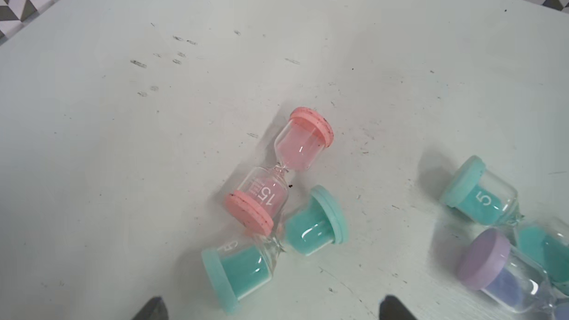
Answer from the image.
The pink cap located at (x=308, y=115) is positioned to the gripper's right.
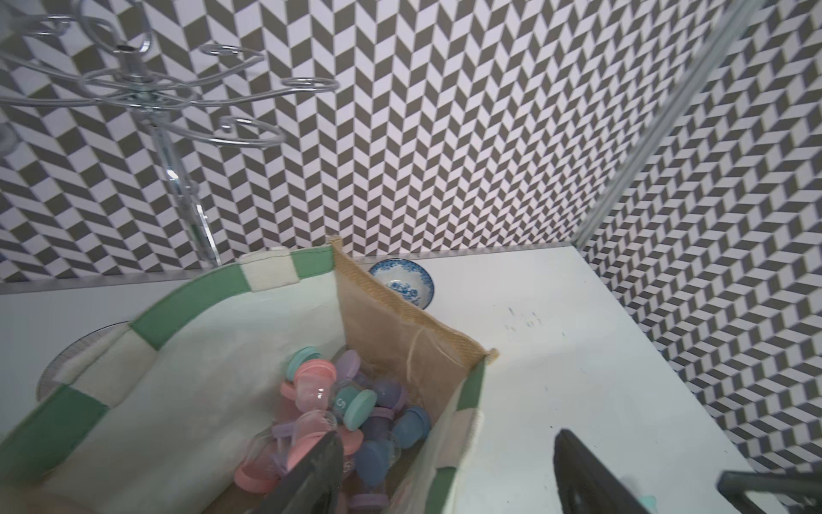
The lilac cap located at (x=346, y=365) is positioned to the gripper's left.
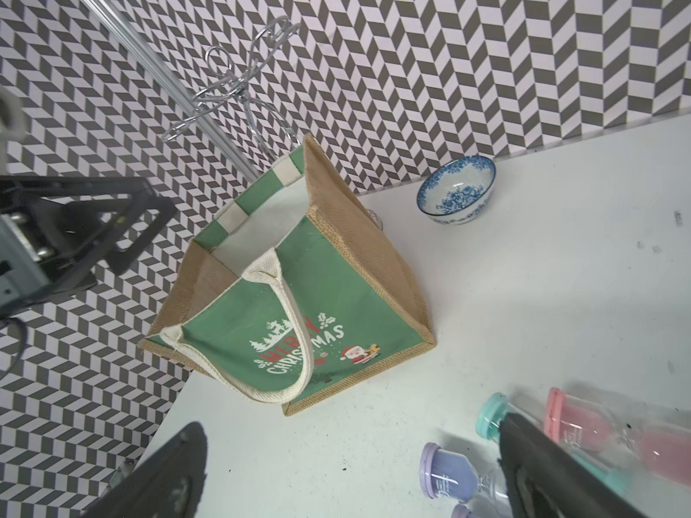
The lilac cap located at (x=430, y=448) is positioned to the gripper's right.
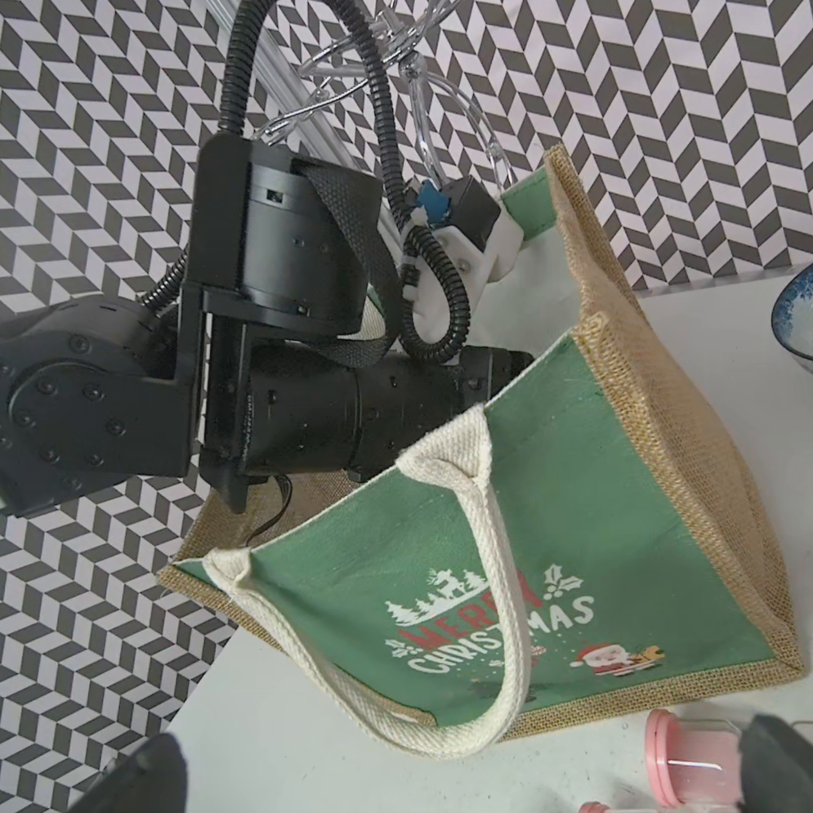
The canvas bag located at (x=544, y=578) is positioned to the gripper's right.
